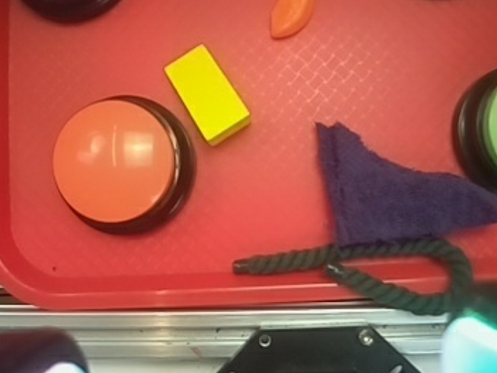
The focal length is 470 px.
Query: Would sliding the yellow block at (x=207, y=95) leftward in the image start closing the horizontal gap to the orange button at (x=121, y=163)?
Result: Yes
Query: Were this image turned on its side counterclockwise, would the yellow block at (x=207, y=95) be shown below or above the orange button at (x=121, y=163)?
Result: Above
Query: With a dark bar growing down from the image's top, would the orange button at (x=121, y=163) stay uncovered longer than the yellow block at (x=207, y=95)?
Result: Yes
